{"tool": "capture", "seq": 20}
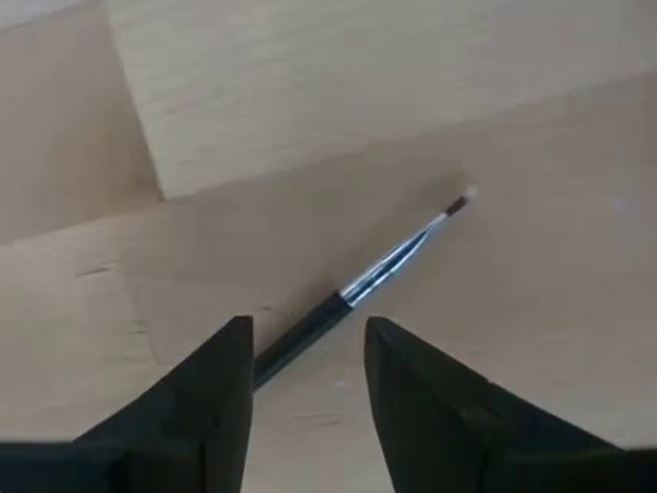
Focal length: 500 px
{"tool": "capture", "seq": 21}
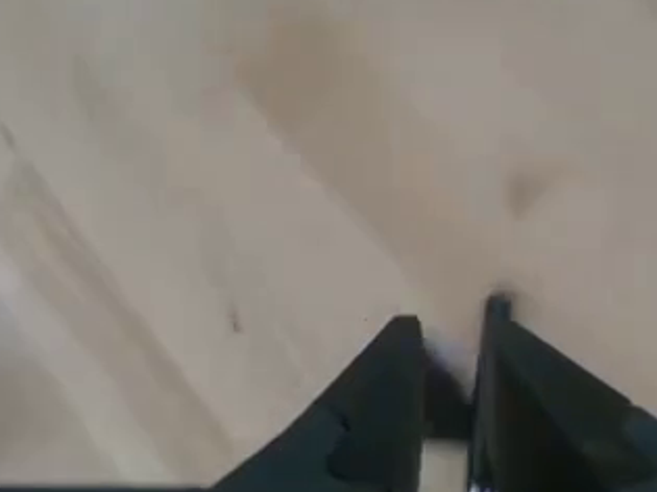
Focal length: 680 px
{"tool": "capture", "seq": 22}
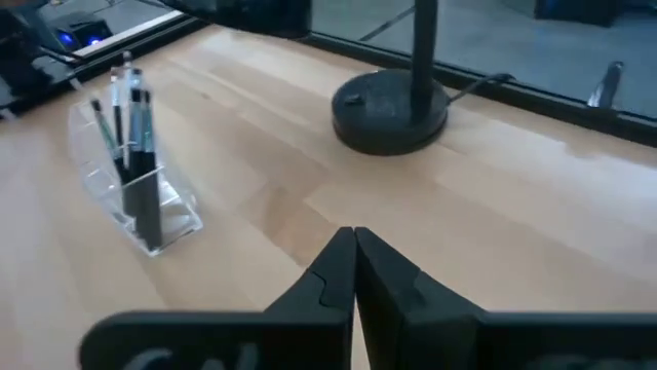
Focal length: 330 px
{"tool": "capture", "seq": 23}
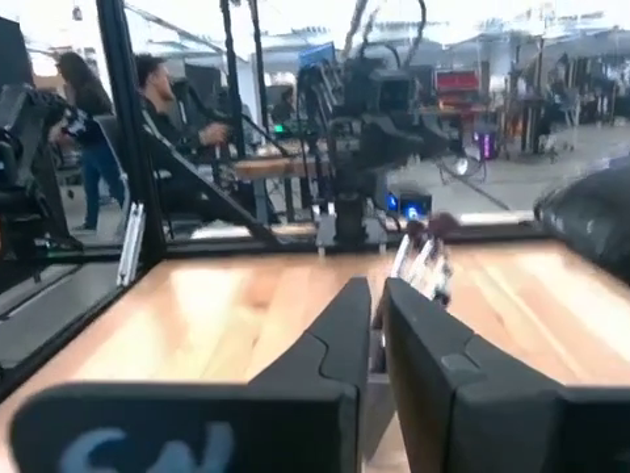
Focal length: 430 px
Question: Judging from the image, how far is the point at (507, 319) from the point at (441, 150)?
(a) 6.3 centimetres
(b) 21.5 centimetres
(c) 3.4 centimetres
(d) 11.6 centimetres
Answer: b

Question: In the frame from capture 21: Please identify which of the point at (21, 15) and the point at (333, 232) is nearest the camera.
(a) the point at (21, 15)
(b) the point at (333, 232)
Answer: b

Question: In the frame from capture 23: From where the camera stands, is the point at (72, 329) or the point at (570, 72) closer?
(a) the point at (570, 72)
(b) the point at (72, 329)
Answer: b

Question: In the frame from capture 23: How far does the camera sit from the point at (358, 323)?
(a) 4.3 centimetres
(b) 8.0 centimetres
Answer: b

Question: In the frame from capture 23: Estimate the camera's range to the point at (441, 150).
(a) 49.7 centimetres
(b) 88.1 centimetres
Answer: a

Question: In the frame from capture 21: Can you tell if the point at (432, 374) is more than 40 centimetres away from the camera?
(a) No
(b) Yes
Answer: a

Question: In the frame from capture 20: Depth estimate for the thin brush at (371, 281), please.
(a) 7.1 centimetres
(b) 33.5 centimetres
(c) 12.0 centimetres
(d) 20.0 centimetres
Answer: c

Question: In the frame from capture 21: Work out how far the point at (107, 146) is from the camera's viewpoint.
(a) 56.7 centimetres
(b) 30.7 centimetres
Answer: b

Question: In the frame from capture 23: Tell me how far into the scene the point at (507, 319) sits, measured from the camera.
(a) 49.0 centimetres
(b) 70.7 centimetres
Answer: a

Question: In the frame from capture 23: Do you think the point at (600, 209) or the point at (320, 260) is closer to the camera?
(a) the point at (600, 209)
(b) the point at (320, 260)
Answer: a

